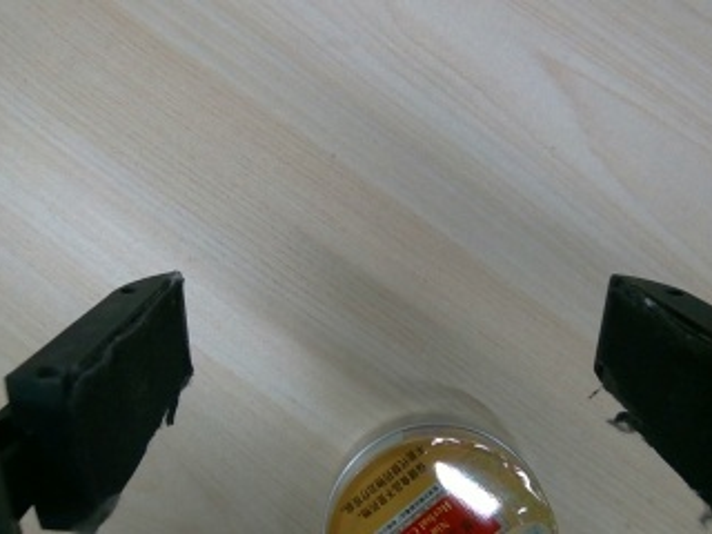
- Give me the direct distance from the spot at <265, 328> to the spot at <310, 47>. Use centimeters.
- ~9.8 cm
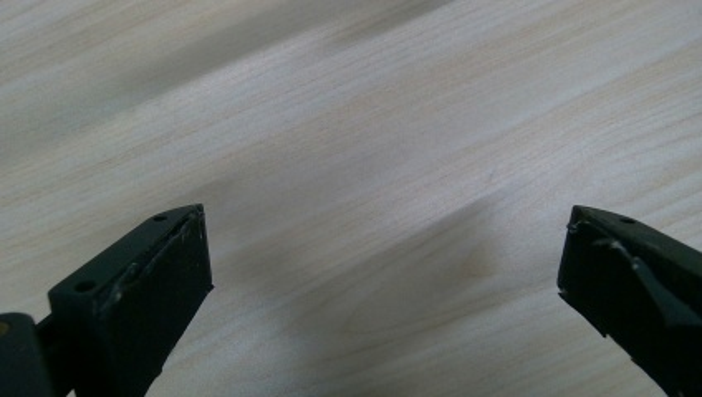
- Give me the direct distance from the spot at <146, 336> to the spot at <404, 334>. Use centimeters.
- ~7.9 cm
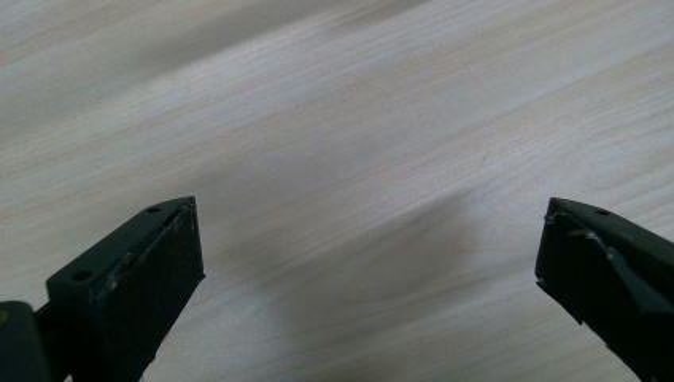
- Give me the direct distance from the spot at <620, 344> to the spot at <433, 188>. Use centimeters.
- ~6.6 cm
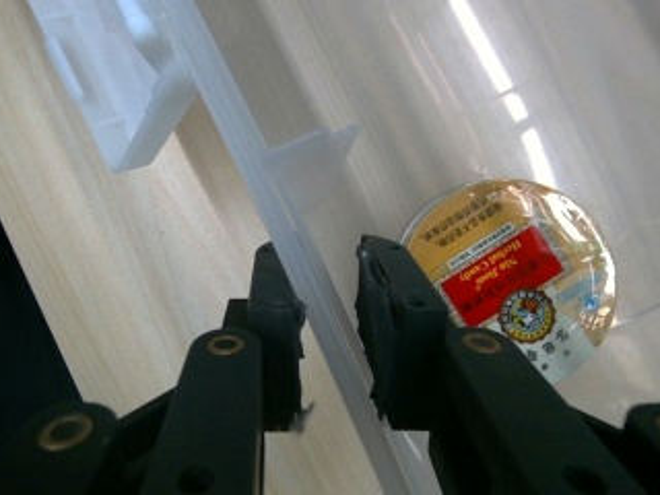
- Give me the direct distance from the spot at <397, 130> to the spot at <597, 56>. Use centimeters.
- ~8.0 cm
